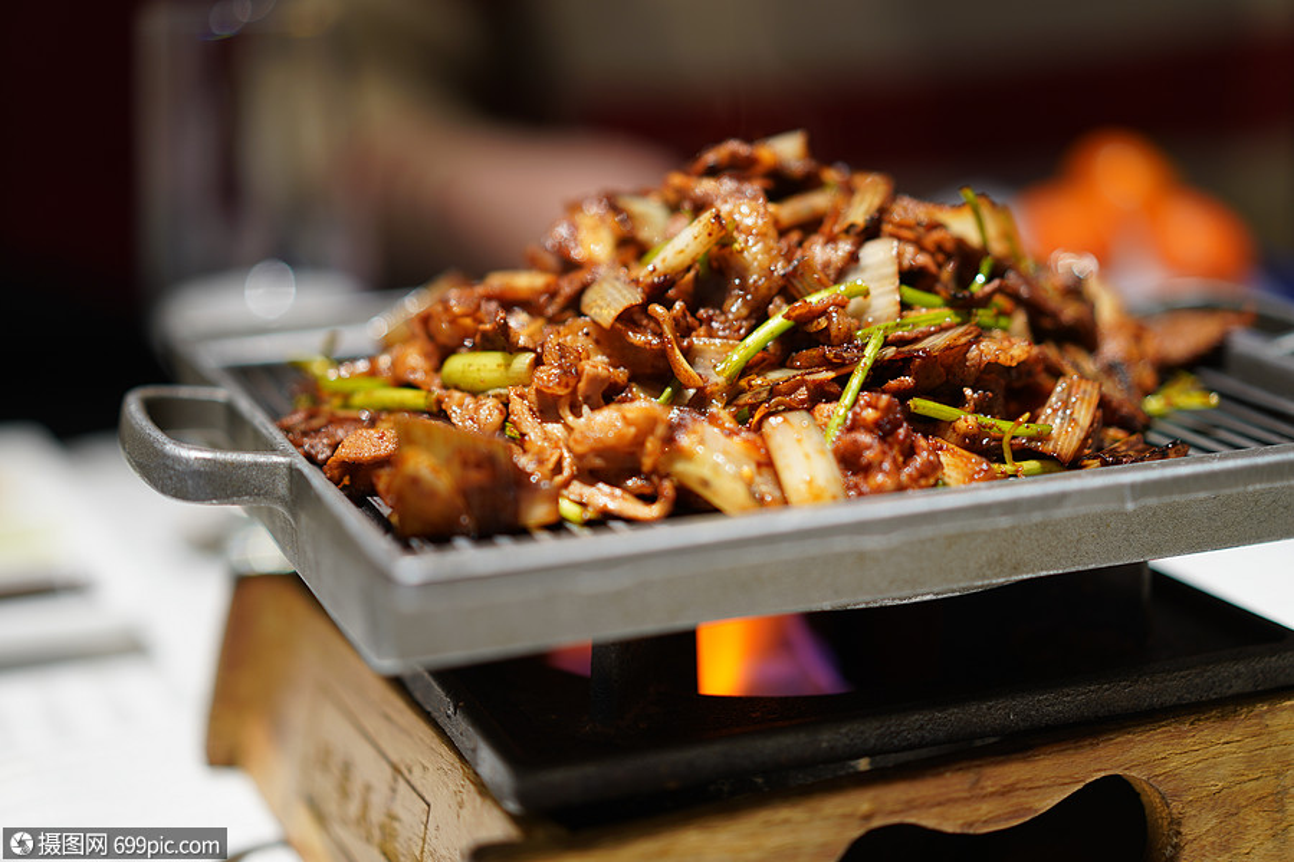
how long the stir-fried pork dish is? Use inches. 8 inches
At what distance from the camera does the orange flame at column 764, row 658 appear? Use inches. 17 inches
